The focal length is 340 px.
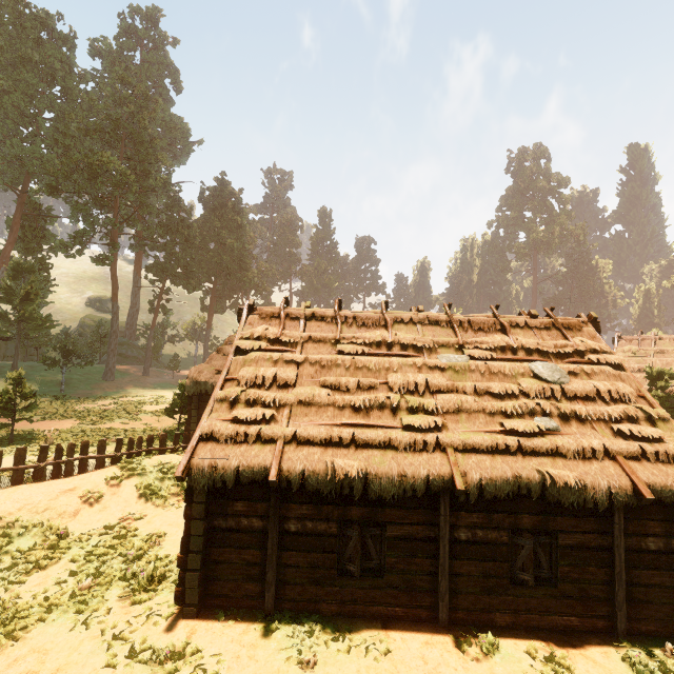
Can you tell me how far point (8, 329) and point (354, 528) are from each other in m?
62.2

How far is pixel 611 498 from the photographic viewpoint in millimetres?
7891

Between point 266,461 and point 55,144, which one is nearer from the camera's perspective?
point 266,461

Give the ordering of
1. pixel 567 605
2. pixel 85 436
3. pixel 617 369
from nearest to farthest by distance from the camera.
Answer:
pixel 567 605 < pixel 617 369 < pixel 85 436

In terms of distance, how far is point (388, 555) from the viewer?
26.0 ft

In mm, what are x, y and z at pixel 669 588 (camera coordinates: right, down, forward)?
(7633, 5770, 7742)

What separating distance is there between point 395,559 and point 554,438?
4852 millimetres

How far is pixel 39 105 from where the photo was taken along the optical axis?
139 feet

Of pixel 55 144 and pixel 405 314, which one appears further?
pixel 55 144

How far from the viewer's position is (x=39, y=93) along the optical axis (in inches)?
1722

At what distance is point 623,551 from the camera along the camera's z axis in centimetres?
773

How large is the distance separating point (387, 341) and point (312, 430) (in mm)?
4096

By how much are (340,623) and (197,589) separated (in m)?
3.32

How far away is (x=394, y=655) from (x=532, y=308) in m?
81.0

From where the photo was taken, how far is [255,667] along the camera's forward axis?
6.39 meters

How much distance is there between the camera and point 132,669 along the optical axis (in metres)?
6.25

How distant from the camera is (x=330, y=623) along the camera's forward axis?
755 cm

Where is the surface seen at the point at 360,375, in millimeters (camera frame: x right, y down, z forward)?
(699, 1133, 9938)

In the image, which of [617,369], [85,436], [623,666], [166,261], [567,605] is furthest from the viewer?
[166,261]

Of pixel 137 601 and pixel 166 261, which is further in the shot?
pixel 166 261

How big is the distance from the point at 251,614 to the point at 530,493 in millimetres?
7059

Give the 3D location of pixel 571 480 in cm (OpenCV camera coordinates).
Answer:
(520, 319, 748)

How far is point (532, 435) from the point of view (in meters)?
8.43
